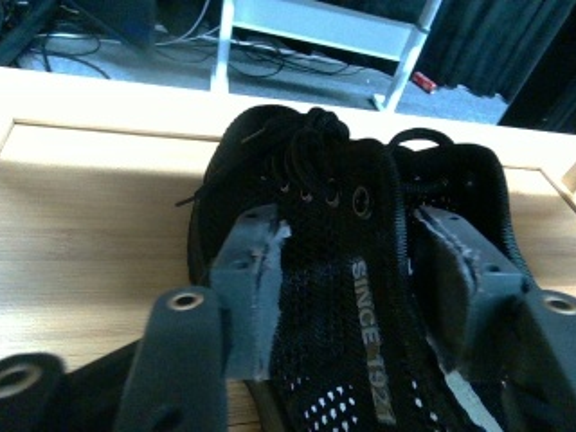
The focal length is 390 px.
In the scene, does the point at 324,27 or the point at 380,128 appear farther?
the point at 324,27

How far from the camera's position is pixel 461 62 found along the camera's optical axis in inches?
79.49

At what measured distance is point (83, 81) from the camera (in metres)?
0.28

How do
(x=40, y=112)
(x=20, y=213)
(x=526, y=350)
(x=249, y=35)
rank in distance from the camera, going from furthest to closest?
1. (x=249, y=35)
2. (x=40, y=112)
3. (x=20, y=213)
4. (x=526, y=350)

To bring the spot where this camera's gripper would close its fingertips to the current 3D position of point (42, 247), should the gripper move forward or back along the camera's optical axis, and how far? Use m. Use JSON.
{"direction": "forward", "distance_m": 0.078}

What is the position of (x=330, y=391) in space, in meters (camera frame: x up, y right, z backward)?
(-0.050, 0.012, -0.110)

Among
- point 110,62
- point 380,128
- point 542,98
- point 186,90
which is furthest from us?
point 110,62

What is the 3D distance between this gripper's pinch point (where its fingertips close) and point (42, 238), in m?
0.16

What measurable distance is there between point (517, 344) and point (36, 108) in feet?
0.94

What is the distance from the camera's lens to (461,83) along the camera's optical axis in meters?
2.10

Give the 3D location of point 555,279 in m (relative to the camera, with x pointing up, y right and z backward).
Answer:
(-0.044, 0.185, -0.259)

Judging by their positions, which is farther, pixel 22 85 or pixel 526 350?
pixel 22 85

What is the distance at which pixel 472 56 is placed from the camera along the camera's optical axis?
2.01m

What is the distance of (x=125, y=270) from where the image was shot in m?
0.19

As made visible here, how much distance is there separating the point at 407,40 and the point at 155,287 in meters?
1.67

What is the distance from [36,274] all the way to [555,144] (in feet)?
1.60

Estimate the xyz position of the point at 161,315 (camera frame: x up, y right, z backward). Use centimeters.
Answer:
(-1.7, -2.1, -6.6)

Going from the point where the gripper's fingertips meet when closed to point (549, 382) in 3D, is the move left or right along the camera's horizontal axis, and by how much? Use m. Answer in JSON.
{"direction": "right", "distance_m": 0.022}

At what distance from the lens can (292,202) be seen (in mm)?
119

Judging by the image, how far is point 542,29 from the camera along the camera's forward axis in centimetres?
194.6

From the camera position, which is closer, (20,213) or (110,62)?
(20,213)

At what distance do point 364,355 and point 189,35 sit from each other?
72.39 inches

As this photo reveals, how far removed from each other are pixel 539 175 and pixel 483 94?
6.874ft

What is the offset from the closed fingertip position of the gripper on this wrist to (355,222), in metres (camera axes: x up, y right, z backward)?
(0.005, 0.000, 0.015)

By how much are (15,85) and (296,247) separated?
25.3cm

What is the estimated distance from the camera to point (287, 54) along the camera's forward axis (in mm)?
1875

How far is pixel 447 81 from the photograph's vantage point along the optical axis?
2084 mm
